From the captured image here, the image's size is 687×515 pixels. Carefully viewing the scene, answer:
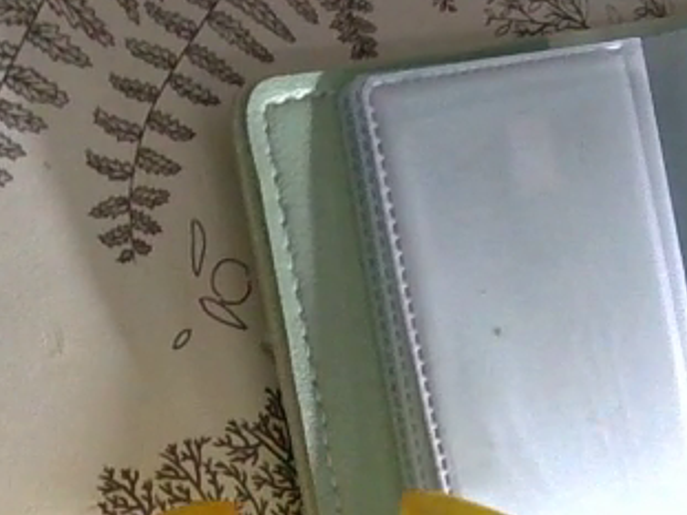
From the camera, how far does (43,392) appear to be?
0.099 m

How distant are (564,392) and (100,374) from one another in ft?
0.216

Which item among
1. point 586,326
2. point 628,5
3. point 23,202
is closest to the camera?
point 23,202

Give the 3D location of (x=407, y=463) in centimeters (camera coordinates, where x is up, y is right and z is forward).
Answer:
(-2.8, 0.9, 11.8)

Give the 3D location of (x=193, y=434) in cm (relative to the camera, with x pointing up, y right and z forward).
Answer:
(-2.2, -1.9, 10.9)

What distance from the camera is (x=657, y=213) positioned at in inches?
5.51

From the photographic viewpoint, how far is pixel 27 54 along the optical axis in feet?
0.326

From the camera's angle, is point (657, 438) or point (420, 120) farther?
point (657, 438)

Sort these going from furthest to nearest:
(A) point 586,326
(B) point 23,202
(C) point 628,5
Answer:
(C) point 628,5, (A) point 586,326, (B) point 23,202

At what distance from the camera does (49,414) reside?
0.100m

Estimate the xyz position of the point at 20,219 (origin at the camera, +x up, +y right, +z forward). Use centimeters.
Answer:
(0.4, -3.8, 9.9)

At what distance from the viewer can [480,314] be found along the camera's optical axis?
120 millimetres

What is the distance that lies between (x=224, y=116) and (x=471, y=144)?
3.5 cm

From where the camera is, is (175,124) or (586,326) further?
(586,326)

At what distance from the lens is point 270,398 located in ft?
0.379

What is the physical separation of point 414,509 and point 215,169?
1.93 inches

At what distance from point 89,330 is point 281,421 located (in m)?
0.029

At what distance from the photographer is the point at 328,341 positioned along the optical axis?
0.114 meters

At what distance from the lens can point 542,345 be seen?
0.125 metres

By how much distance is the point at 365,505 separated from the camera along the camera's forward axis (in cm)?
11.8

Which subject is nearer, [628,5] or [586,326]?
[586,326]

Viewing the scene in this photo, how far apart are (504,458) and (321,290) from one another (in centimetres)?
3.4
